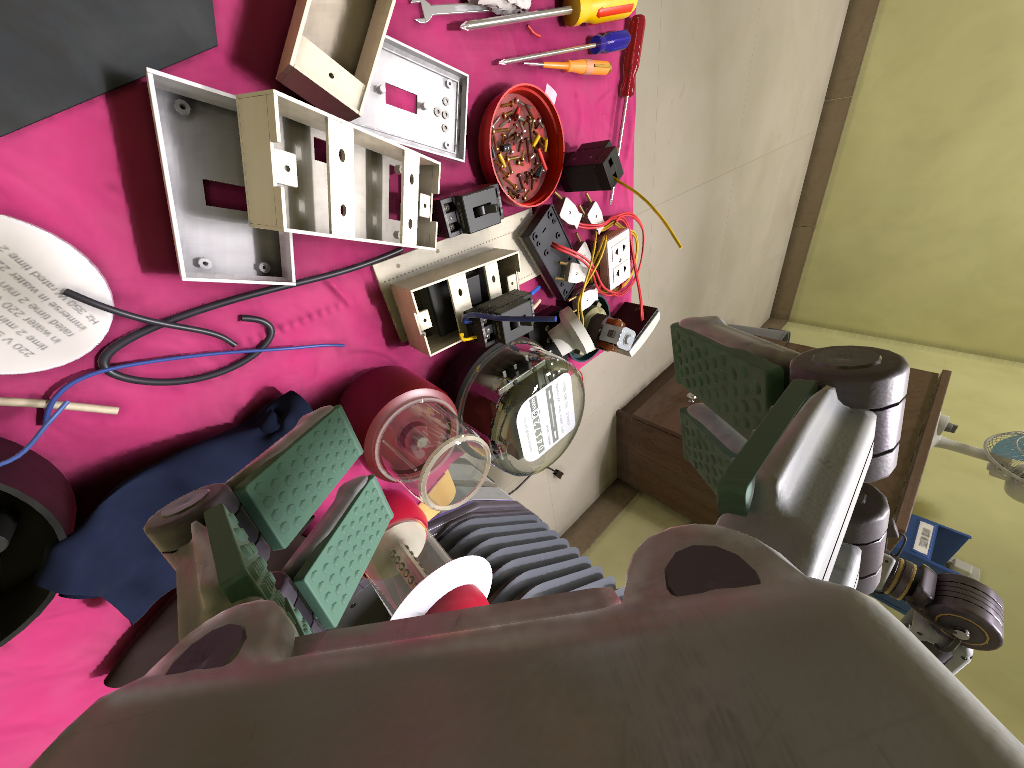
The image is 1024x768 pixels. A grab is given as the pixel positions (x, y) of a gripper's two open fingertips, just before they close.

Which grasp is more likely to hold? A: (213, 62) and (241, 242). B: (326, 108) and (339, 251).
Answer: B

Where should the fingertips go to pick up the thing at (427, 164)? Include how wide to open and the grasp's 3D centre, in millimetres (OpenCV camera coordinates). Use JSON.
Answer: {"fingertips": [[356, 118], [357, 254]], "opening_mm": 90, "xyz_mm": [-114, -143, 265]}

